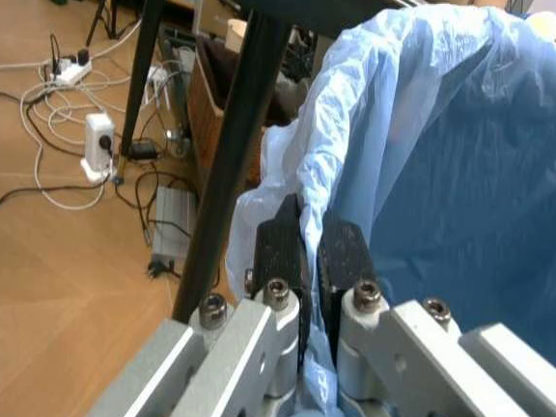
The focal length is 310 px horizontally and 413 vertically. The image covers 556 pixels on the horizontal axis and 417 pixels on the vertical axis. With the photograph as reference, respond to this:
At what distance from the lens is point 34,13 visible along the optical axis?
5.365ft

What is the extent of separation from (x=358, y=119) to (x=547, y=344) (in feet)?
0.55

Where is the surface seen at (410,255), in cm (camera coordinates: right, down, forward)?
(9.4, 2.5, 22.1)

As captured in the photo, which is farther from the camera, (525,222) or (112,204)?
(112,204)

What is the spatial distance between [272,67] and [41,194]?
0.97 meters

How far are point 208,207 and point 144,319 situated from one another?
0.58 m

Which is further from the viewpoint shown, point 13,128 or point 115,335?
point 13,128

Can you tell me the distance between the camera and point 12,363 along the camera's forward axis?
26.77 inches

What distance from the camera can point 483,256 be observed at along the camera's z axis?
0.21 meters

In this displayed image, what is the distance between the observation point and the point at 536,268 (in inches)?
7.55

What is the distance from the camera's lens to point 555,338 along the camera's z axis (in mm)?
188

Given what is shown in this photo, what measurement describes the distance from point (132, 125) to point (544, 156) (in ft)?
3.48

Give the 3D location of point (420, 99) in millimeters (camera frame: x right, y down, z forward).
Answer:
(71, -40, 156)

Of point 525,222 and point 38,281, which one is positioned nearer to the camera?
point 525,222

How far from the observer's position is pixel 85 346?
29.78 inches

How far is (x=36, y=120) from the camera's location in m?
1.15

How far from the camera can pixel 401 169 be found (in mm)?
179
